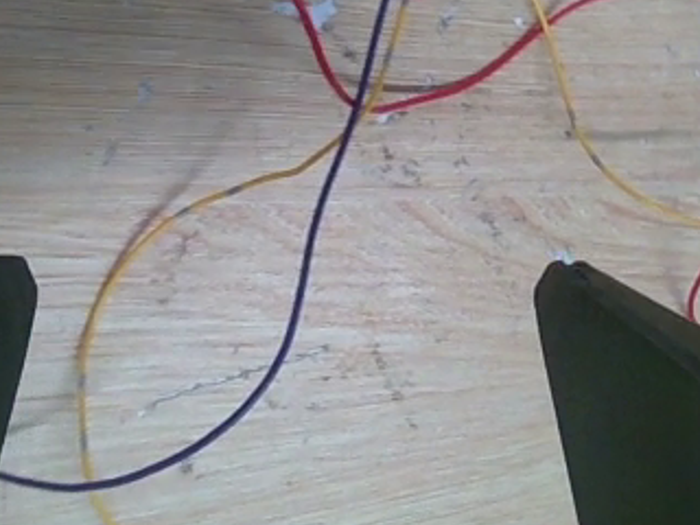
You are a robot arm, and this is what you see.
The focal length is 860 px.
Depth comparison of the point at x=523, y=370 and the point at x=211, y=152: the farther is the point at x=523, y=370.
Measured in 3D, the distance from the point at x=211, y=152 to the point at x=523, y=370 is 12.7 cm.
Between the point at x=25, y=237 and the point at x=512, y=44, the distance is 13.8 cm.
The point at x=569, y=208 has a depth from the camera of 26.3 cm.
